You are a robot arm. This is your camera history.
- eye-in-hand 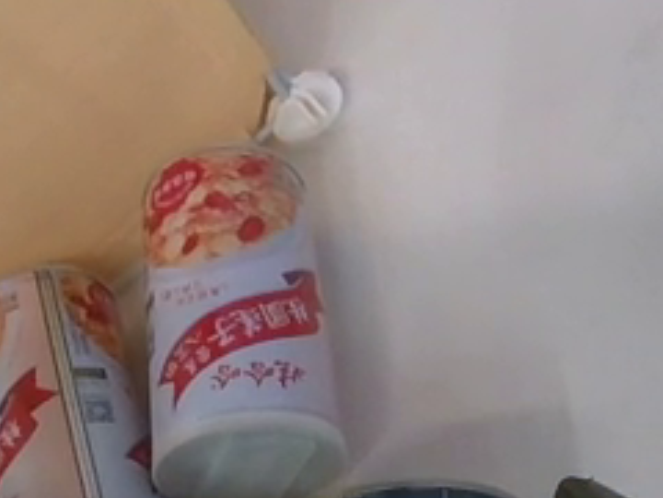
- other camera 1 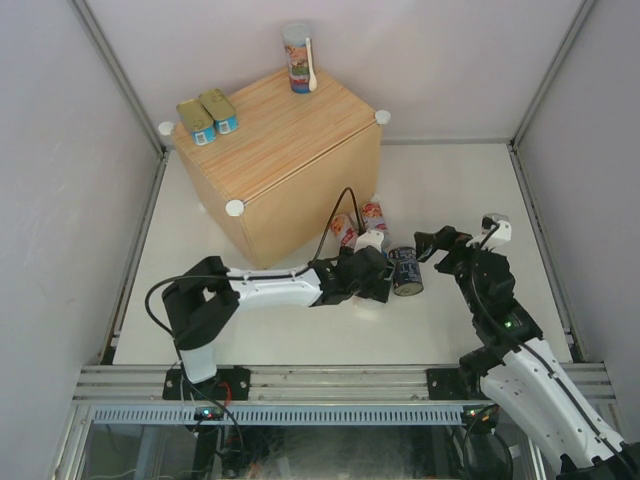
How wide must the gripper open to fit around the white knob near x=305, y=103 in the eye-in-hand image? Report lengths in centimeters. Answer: 2.9 cm, roughly.
